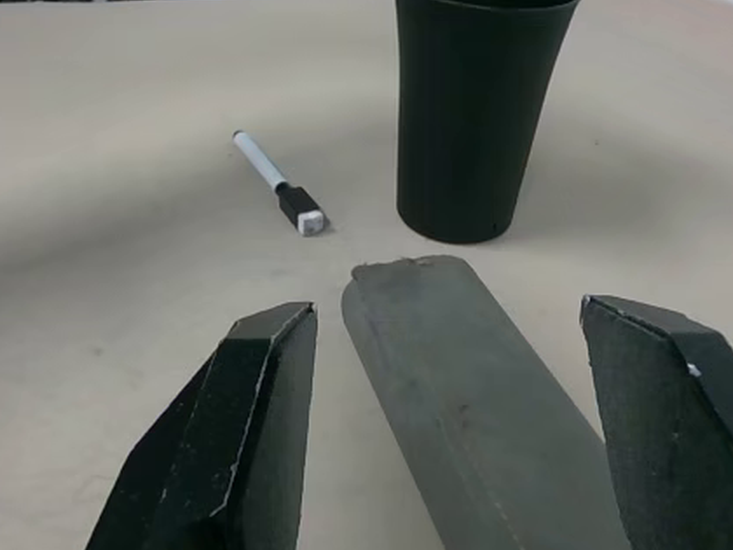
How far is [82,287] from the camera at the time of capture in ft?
0.957

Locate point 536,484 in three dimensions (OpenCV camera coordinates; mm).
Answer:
(45, 55, 183)

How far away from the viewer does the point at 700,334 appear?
0.078m

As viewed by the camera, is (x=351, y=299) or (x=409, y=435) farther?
(x=351, y=299)

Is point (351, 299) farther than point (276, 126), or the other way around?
point (276, 126)

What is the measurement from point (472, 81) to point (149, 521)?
24.9 centimetres

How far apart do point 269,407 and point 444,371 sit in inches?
5.93

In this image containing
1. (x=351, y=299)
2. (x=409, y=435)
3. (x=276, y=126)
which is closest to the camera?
(x=409, y=435)

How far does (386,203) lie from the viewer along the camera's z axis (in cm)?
35.8

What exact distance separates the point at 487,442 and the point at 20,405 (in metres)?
0.160

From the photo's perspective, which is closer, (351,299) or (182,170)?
(351,299)

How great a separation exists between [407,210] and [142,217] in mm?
130

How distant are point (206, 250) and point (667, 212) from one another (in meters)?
0.241

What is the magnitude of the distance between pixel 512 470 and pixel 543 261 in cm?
15.4

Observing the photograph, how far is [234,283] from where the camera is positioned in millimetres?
298

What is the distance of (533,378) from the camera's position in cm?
21.6

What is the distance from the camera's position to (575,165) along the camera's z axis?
0.401 meters

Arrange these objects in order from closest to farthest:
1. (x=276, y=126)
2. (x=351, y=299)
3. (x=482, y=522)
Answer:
(x=482, y=522)
(x=351, y=299)
(x=276, y=126)

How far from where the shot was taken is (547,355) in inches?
10.68

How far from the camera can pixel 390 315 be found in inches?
9.41

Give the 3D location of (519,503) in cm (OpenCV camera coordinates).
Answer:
(3.9, 5.9, 17.8)

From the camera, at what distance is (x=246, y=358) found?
0.077 metres

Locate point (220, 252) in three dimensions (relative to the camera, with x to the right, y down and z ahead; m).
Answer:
(-0.067, -0.011, 0.316)
